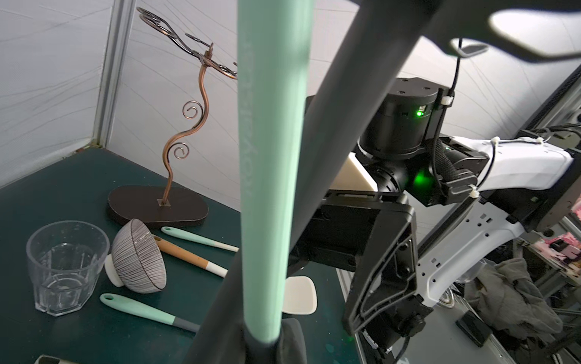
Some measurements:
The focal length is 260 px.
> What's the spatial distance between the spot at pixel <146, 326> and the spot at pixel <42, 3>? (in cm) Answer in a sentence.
It comes to 48.4 cm.
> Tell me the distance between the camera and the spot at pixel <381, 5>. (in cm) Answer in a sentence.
Its depth is about 7.3 cm.
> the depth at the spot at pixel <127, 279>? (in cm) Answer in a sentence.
The spot at pixel <127, 279> sits about 32.1 cm away.
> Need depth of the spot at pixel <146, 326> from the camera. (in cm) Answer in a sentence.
It's about 33.4 cm away.
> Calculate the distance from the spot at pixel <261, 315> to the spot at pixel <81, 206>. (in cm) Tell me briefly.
Around 52.7 cm, point to point.
